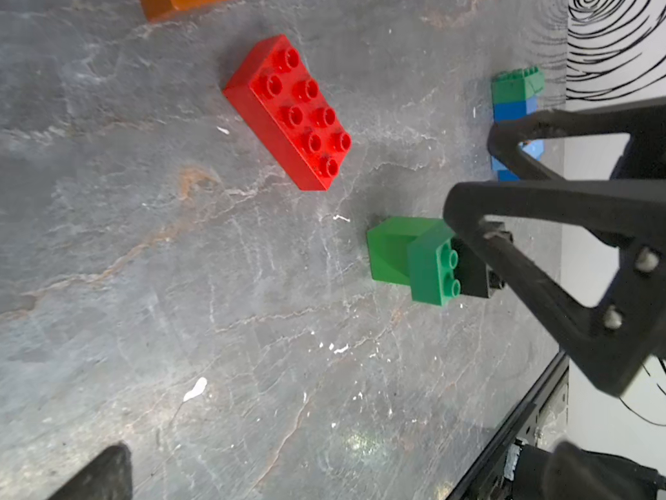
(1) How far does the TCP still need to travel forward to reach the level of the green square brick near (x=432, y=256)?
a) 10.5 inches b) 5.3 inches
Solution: b) 5.3 inches
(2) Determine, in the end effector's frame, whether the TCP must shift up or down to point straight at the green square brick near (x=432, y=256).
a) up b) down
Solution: b) down
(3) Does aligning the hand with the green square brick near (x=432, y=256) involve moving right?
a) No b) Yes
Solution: b) Yes
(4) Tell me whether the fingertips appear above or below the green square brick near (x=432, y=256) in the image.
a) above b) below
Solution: b) below
